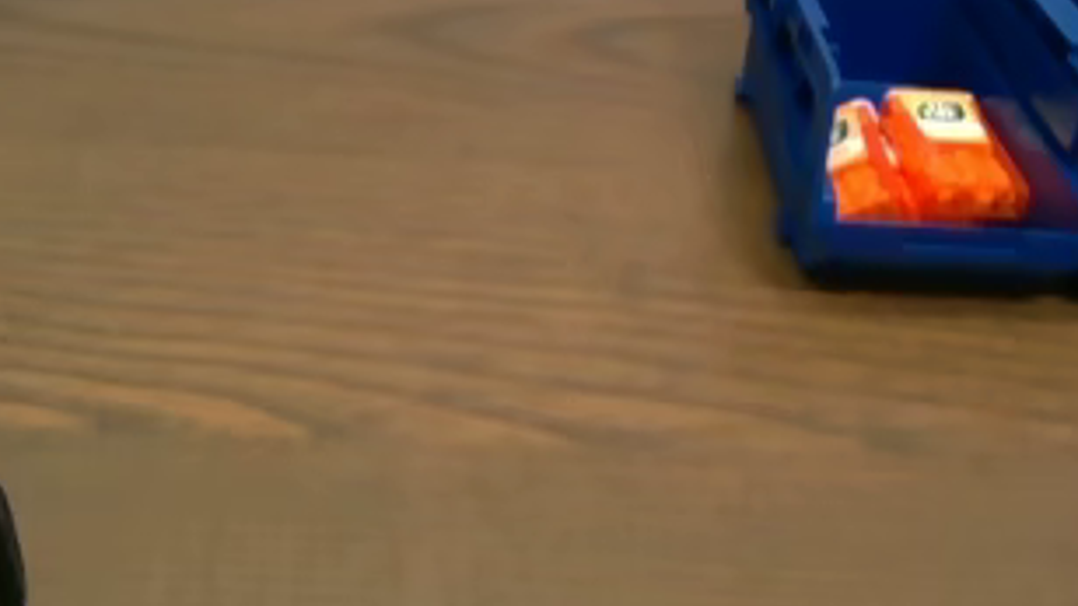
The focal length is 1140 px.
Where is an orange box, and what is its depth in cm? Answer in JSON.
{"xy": [967, 187], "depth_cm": 38.6}
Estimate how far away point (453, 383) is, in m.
0.339
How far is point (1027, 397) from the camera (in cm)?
35.2
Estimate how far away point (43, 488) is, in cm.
29.5
